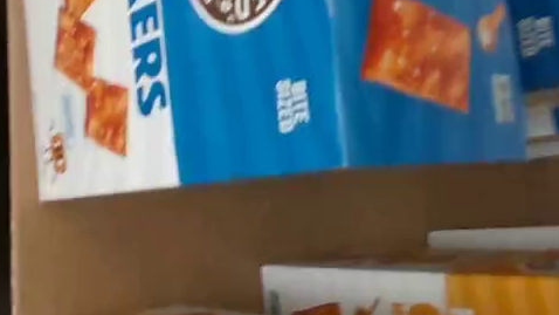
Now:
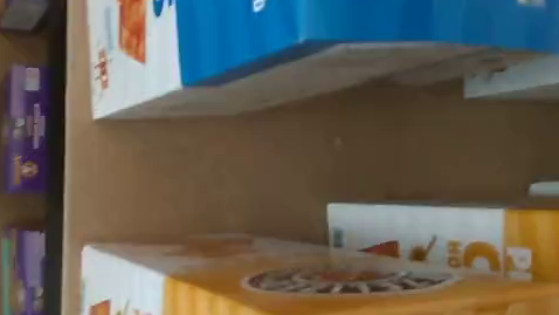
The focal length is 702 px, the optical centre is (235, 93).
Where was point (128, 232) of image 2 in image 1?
[78, 313]
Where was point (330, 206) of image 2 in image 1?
[264, 269]
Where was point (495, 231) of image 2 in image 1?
[437, 293]
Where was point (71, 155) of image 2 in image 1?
[20, 239]
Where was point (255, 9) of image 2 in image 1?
[282, 131]
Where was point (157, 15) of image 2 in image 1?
[144, 114]
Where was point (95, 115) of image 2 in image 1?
[43, 197]
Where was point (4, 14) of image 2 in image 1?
out of view
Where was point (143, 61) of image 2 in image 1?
[122, 154]
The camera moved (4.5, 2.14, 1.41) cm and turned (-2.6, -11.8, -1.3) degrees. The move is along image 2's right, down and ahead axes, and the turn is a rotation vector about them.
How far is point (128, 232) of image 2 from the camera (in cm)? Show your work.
In image 1: (78, 313)
Lens distortion: small
With the camera's turn undone = (78, 313) rotated by (2.6, 11.8, 1.3) degrees = (222, 272)
Shift in x = 222 - 128 = 94 px
Pixels from centre = 222 - 235 = -13 px
Depth = (focal length · move right - pixels from centre · move ahead) / shift = (702 · 4.5 - (-13) · 1.41) / 94 = (3159 - (-18.33)) / 94 = 3177.33 / 94 = 33.8 cm
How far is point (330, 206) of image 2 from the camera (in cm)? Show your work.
In image 1: (264, 269)
Lens distortion: small
With the camera's turn undone = (264, 269) rotated by (2.6, 11.8, 1.3) degrees = (407, 242)
Shift in x = 407 - 330 = 77 px
Pixels from centre = 407 - 235 = 172 px
Depth = (focal length · move right - pixels from centre · move ahead) / shift = (702 · 4.5 - 172 · 1.41) / 77 = (3159 - 242.52) / 77 = 2916.48 / 77 = 37.9 cm
